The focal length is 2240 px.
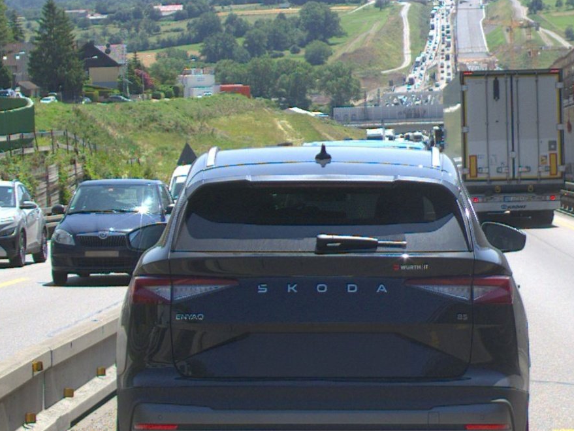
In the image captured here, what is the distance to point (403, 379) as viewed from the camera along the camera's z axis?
8780 millimetres

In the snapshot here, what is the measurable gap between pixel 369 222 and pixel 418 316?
0.49 metres

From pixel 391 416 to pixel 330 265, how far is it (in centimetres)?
64

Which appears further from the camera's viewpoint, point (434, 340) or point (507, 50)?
point (507, 50)

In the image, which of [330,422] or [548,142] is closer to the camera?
[330,422]

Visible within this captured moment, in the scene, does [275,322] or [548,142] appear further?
[548,142]

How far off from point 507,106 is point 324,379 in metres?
47.6

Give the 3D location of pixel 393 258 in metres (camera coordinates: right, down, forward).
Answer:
(0.43, 0.17, 8.95)

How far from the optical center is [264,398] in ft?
29.5

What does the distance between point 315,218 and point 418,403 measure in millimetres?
852

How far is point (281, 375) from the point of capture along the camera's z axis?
8.99 metres

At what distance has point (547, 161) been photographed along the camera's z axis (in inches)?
2208

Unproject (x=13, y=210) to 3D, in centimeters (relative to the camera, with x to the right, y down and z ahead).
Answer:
(-479, -8, 3934)

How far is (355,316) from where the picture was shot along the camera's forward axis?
889 cm

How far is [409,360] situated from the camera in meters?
8.92

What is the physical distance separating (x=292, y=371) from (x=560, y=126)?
4773cm

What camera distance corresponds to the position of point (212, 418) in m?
8.82

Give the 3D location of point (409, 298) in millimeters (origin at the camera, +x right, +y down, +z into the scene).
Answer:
(488, 328, 8917)

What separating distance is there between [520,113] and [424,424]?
47632 mm

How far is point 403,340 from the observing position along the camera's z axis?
8.89 m

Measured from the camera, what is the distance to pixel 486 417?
8.90 m
